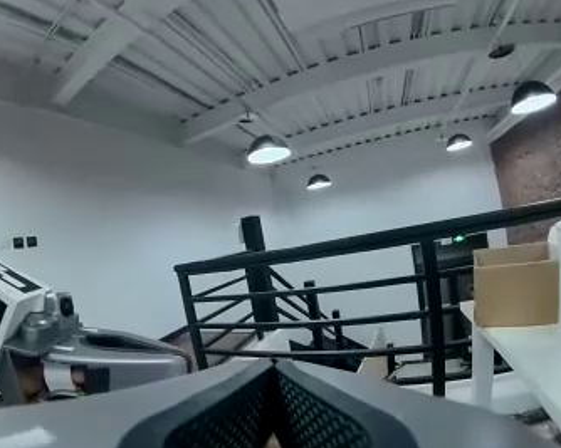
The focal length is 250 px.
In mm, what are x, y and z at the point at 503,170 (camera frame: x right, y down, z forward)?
(4702, -1208, 4293)

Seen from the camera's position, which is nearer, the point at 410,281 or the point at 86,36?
the point at 410,281

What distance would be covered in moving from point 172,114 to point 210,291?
2.60 m

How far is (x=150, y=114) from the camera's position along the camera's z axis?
292.4cm

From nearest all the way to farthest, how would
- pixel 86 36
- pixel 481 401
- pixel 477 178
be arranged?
pixel 481 401 → pixel 86 36 → pixel 477 178

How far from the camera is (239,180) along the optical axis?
4668mm

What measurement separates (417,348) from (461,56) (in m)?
3.03

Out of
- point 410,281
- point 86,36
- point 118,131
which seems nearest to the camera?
point 410,281

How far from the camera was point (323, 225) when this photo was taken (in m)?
5.83

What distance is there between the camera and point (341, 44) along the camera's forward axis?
7.641ft

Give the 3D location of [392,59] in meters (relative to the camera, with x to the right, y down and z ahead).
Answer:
(1.189, -1.786, 2.344)

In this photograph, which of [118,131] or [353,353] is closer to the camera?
[353,353]

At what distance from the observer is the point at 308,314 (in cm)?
363.8

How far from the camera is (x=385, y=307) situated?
5496 mm

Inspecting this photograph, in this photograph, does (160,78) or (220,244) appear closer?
(160,78)

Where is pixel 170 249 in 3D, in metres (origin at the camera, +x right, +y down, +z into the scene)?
(-1.381, 0.307, 3.010)

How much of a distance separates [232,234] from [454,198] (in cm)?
470.9

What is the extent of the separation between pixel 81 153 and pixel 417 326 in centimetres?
689.0

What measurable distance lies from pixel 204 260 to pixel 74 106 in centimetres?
219.9

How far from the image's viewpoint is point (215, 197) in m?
3.99

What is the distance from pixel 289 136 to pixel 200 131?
6.081 feet

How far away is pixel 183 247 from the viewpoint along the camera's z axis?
3.22 metres

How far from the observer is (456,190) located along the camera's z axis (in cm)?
484.9
